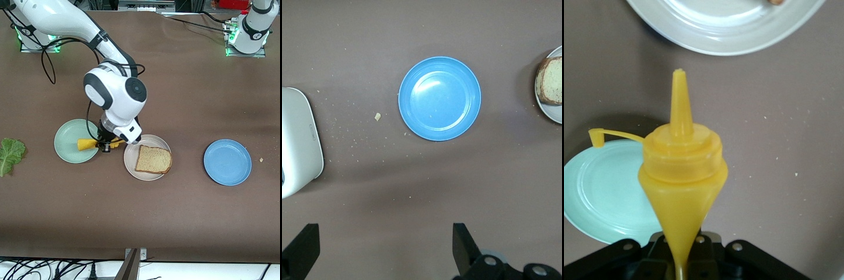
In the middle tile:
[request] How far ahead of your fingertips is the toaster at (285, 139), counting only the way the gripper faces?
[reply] 0.253 m
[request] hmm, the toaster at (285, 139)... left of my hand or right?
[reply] left
